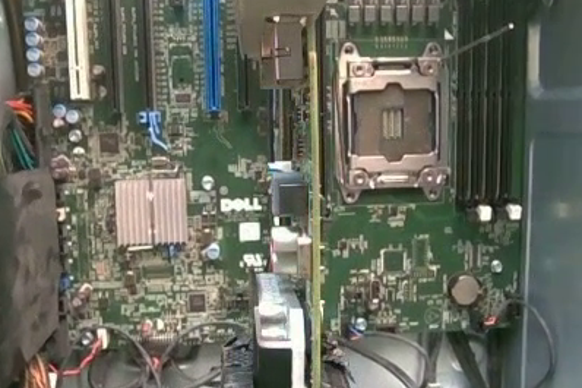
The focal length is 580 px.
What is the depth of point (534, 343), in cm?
38.0
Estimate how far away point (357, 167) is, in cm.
37.3
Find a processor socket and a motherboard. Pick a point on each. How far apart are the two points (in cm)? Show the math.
Processor socket: at (391, 103), depth ≈ 37.2 cm
Motherboard: at (179, 160), depth ≈ 36.9 cm
Difference across the image ≈ 14.1 cm
Depth difference = 37.2 − 36.9 = 0.3 cm
Distance = √(difference across the image² + depth difference²) = √(14.1² + 0.3²) = 14.1 cm
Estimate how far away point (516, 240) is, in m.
0.392
